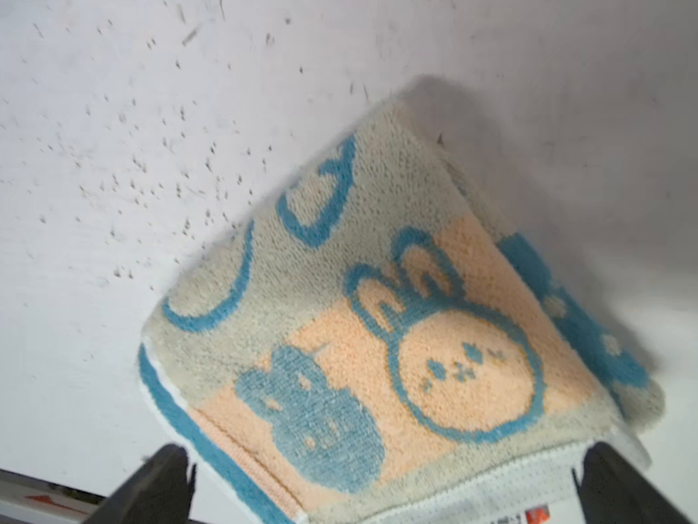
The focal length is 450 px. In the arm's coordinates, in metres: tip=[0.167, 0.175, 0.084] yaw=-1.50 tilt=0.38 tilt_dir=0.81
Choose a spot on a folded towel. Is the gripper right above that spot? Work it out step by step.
Folded towel: at (393, 342)
Going straight down, the gripper lands at: (429, 352)
Error right in the picture ≈ -0.012 m
Error up in the picture ≈ 0.001 m
Picture right, in the arm's axes = (cos(yaw), sin(yaw)) = (cos(-1.50), sin(-1.50)) = (0.071, -0.997)
Picture up, in the arm's axes = (-sin(yaw), cos(yaw)) = (0.997, 0.071)
Move = error right × picture right + error up × picture up = -0.012 × (0.071, -0.997) + 0.001 × (0.997, 0.071) = (0.000, 0.012) m
Goal = tip + move = (0.167, 0.175) + (0.000, 0.012) = (0.167, 0.187) m
Distance to move = √(0.000² + 0.012²) = 0.012 m
Lined up (within 0.02 m)? 0.012 < 0.02, so yes
